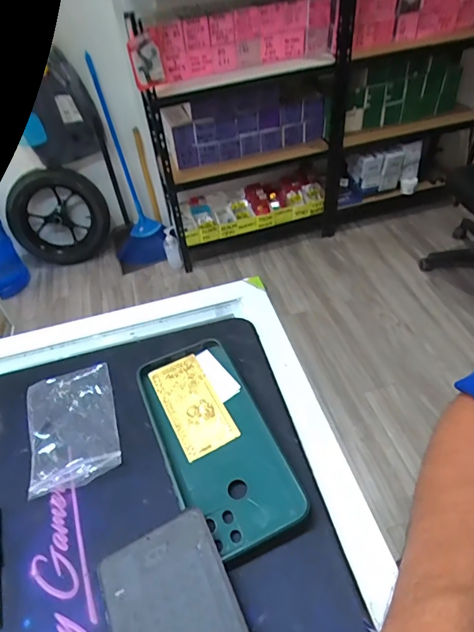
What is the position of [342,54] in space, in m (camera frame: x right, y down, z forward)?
(0.348, -0.860, 1.416)

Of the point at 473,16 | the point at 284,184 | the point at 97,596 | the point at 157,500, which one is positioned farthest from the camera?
the point at 284,184

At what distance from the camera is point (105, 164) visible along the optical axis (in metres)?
1.757

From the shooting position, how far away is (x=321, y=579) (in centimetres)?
26.5

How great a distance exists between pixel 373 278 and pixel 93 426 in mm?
1676

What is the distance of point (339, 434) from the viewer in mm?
1372

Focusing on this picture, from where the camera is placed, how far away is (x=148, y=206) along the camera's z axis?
6.413 feet

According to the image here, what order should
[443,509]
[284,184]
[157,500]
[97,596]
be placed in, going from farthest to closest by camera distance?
[284,184], [157,500], [97,596], [443,509]

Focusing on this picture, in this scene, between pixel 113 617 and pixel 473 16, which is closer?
pixel 113 617

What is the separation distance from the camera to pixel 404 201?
6.785 ft

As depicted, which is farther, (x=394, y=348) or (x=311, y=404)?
(x=394, y=348)

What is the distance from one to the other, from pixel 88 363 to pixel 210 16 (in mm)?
1289

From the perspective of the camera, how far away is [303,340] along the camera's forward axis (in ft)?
5.299

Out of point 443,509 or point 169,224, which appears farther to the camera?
point 169,224

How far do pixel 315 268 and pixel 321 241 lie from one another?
177 mm

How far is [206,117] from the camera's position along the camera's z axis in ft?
5.031

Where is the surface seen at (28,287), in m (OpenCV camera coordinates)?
(-0.930, -0.128, 1.921)

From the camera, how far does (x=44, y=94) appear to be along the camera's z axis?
1.502m

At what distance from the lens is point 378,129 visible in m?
1.731

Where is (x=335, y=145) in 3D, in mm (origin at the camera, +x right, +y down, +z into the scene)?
(397, -684, 1731)

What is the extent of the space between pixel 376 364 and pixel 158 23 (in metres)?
1.321

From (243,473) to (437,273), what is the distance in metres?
1.811

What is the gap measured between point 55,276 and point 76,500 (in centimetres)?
183.0
